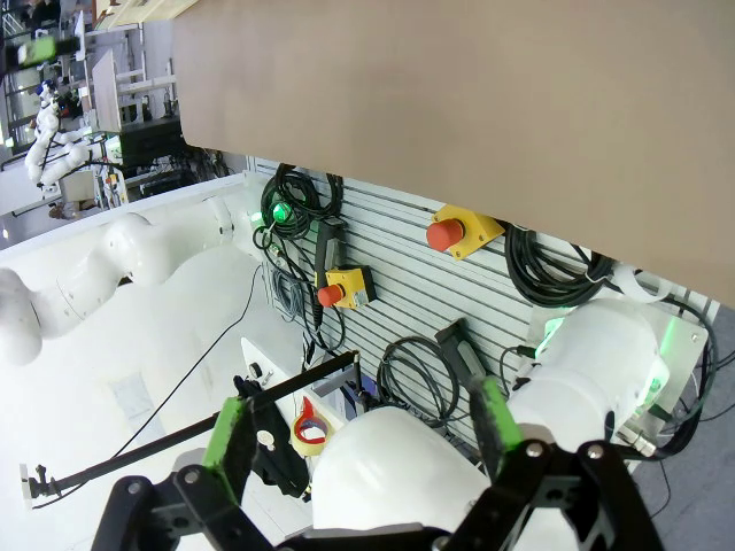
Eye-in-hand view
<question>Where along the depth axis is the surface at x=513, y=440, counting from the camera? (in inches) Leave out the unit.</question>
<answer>4.3</answer>
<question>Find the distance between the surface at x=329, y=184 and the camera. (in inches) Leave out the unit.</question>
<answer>32.4</answer>
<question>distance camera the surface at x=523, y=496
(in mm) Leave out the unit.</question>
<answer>85</answer>
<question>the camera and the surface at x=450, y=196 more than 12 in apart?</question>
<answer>Yes</answer>
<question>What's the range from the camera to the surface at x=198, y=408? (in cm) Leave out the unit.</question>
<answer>218.9</answer>
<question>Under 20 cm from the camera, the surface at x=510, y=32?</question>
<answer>No</answer>
